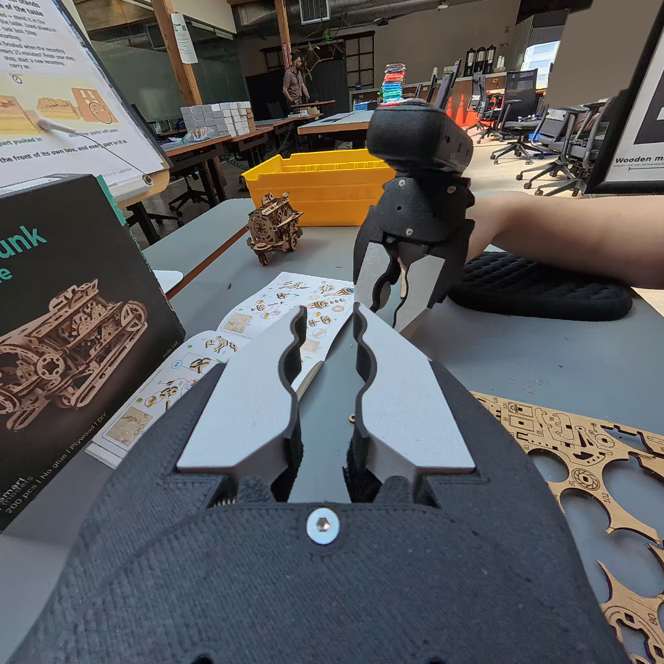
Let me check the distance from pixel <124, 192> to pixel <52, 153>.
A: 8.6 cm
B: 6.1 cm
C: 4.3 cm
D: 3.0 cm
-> B
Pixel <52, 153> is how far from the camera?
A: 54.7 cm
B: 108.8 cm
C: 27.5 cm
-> C
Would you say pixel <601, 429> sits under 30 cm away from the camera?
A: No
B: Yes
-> B
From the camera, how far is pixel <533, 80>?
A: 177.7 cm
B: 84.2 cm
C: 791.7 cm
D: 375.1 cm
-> D
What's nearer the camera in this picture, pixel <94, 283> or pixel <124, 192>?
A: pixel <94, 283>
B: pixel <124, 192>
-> A
